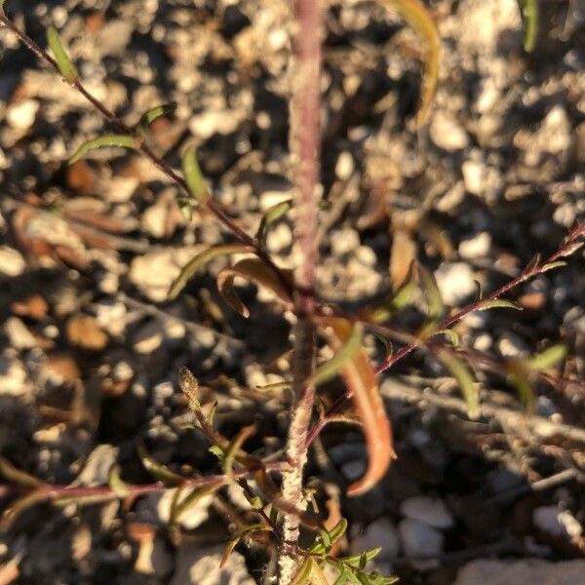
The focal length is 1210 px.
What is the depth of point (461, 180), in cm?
36.0
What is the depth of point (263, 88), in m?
0.38
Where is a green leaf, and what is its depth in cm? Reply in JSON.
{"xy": [202, 263], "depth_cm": 19.2}
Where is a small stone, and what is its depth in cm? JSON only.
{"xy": [427, 511], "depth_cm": 29.5}
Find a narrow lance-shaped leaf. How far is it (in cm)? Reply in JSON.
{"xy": [365, 408], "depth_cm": 18.0}
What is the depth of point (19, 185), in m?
0.35
